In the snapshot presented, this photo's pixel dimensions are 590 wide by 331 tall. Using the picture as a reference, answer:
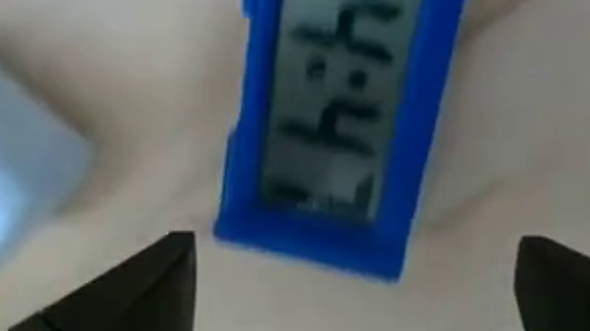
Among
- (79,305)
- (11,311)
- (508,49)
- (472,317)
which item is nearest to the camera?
(79,305)

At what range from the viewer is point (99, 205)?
0.141 meters

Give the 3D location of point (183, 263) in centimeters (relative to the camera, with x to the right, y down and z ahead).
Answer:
(-1.6, 1.4, 9.7)

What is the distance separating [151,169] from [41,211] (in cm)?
2.3

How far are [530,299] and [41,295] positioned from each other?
4.36 inches

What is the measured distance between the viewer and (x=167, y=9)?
122 mm

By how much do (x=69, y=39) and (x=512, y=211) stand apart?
3.61 inches

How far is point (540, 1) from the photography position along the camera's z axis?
0.107 metres

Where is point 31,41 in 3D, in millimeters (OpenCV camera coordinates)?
(-53, -25, 130)

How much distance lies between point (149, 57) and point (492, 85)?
6.4 centimetres

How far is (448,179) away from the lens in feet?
0.401

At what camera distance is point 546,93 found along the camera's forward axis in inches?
4.43

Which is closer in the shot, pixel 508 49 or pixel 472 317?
pixel 508 49

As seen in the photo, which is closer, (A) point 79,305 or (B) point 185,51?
(A) point 79,305

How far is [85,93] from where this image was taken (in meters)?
0.132

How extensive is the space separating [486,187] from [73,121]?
0.274 feet

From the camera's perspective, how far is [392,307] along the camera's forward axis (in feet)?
0.444

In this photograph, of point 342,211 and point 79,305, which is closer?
point 79,305

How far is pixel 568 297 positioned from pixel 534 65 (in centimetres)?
4.2

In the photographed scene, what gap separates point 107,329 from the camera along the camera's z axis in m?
0.072

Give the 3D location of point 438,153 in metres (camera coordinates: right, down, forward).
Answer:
(0.026, -0.002, 0.121)

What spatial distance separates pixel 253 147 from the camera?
0.392 ft

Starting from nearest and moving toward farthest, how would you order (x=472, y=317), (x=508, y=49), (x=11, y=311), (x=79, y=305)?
1. (x=79, y=305)
2. (x=508, y=49)
3. (x=472, y=317)
4. (x=11, y=311)
